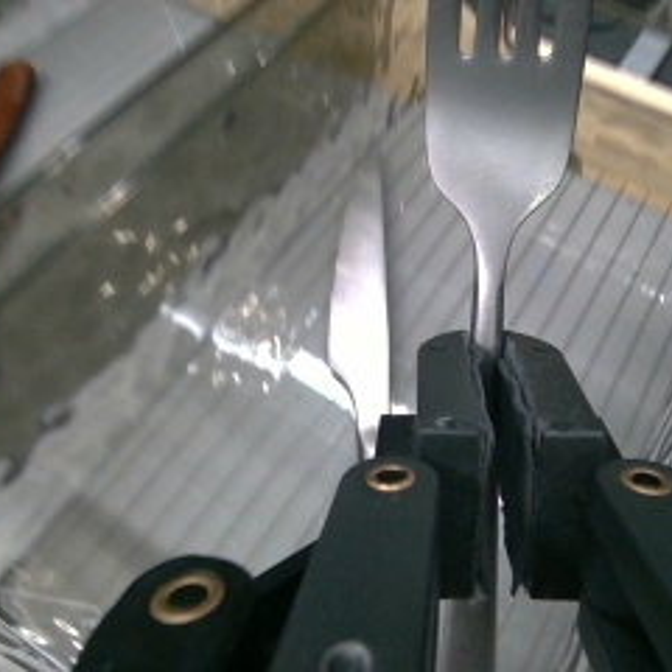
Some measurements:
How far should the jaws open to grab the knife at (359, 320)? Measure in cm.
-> 1.9 centimetres
